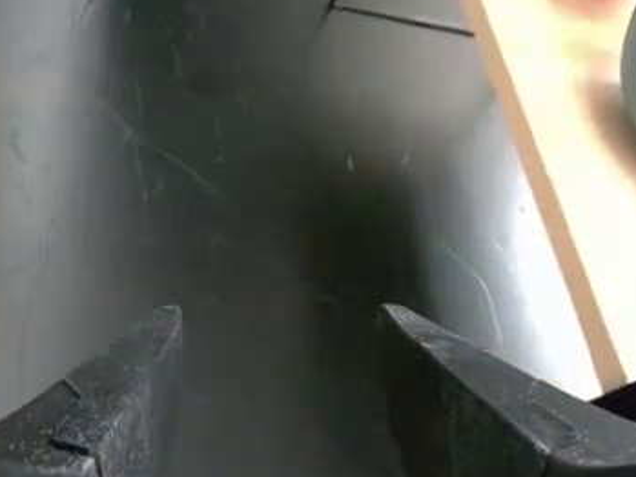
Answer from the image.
Q: If I'm looking through this camera, how far away is the point at (x=350, y=332)? In centimetres, please.
A: 38.6
Q: If I'm looking through this camera, how far away is the point at (x=163, y=28)? In centimetres, please.
A: 47.3
Q: If I'm looking through this camera, how far away is the point at (x=42, y=312)? In centimetres, please.
A: 32.5
